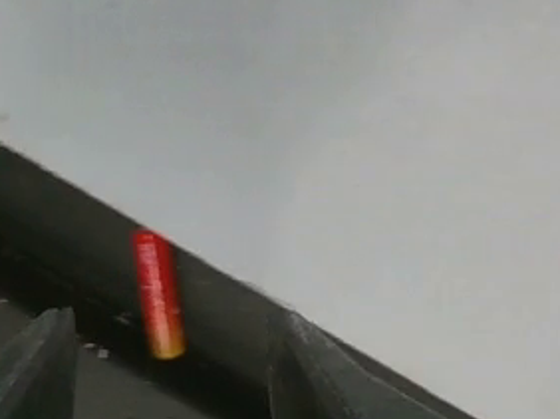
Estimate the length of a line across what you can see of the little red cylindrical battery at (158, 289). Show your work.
Actual size ~ 4.0 cm
Endpoints: (151, 233), (167, 357)
Apparent size = sqrt((167 - 151)**2 + (357 - 233)**2) = 125 px
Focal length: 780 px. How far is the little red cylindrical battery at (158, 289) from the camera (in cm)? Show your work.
Distance = focal length * actual size / apparent size = 780 * 4.0 / 125 = 25.0 cm
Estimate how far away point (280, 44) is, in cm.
20.1
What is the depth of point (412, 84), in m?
0.199
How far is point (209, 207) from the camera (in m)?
0.219
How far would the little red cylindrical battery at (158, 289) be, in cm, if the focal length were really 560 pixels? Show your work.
Distance = focal length * actual size / apparent size = 560 * 4.0 / 125 = 17.9 cm
